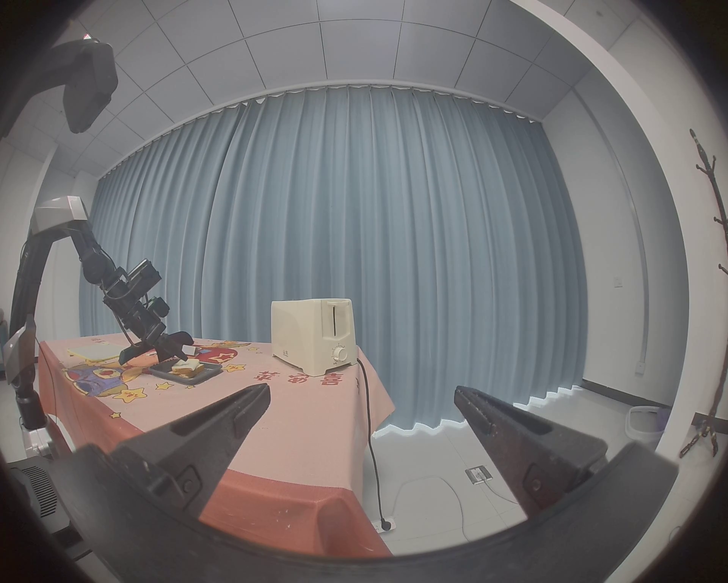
Input: How far into the scene is the surface at column 379, row 410, counting from the camera?
Output: 0.402 metres.
Input: How far into the scene is the surface at column 225, row 354, counting from the camera?
Output: 0.511 metres.
Input: How far into the scene is the surface at column 229, row 300, counting from the camera?
Output: 1.191 metres.
Input: How far into the scene is the surface at column 256, row 132, counting from the camera?
Output: 1.254 metres.
Input: How far into the scene is the surface at column 487, row 258, counting from the camera?
Output: 1.239 metres.
Input: How far into the scene is the surface at column 303, row 367, counting from the camera?
Output: 0.404 metres.
